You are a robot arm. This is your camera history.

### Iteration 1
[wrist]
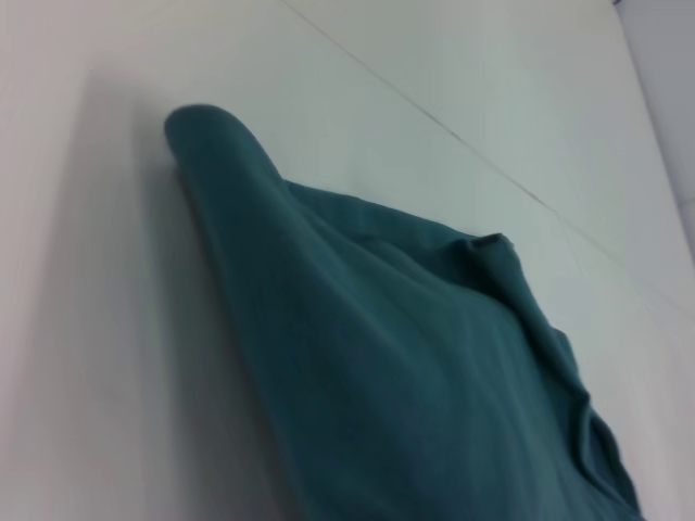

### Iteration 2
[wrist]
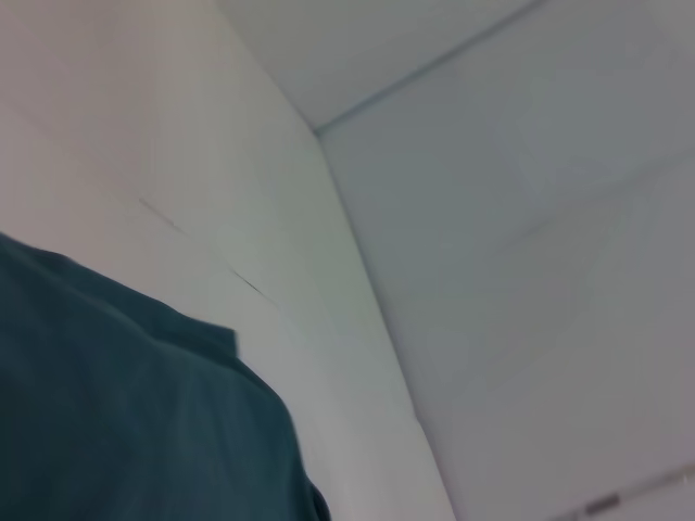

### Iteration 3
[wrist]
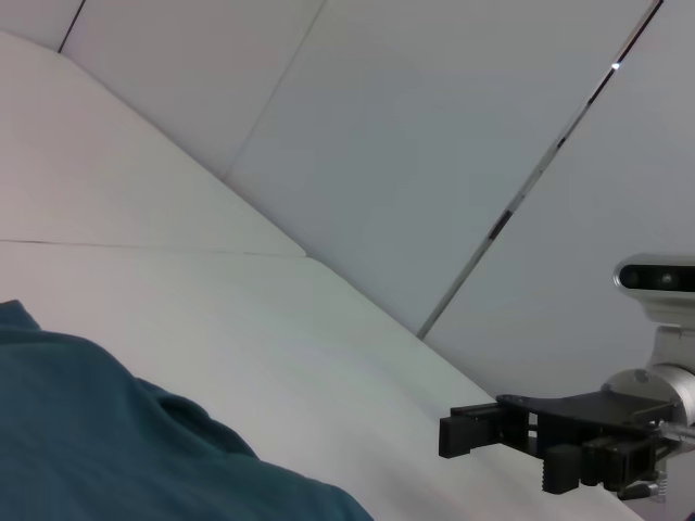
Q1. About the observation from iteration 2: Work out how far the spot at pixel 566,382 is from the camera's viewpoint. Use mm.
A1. 920

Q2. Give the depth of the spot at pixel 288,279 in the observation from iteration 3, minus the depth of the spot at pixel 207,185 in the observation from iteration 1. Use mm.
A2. 533

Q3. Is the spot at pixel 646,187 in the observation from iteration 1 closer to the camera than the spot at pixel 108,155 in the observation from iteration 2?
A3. Nope

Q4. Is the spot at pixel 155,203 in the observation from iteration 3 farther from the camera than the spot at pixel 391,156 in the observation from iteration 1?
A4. Yep

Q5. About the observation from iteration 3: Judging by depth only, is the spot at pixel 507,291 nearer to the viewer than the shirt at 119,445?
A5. Nope

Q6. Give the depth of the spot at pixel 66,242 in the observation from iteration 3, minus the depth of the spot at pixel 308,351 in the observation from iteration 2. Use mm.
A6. -111

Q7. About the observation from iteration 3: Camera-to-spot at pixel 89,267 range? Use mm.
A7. 519

